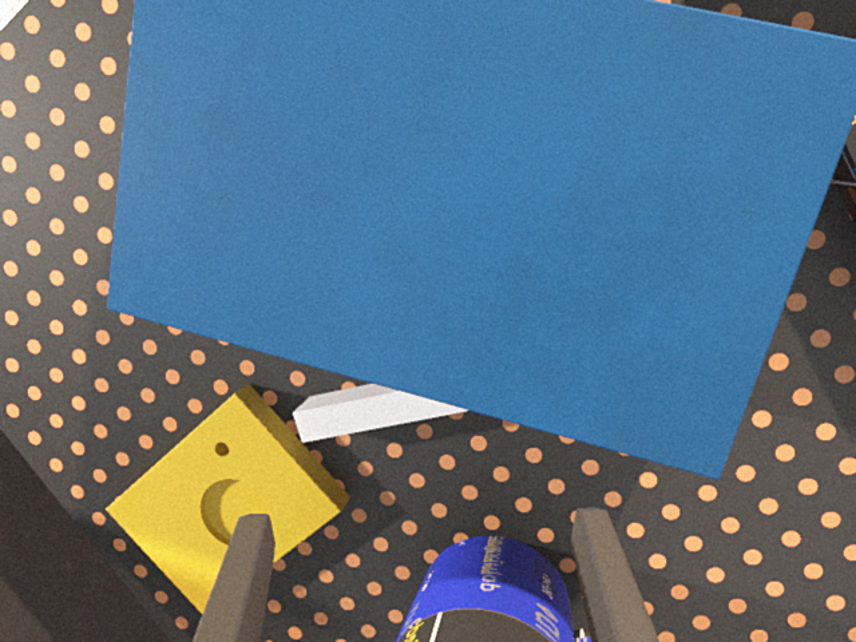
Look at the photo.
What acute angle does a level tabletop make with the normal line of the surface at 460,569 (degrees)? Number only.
4

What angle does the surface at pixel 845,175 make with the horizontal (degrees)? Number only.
90

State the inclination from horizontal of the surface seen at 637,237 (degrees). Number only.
0

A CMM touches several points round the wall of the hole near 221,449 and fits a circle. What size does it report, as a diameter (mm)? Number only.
8

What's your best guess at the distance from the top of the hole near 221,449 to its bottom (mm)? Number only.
8

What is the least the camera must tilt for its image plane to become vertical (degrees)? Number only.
72

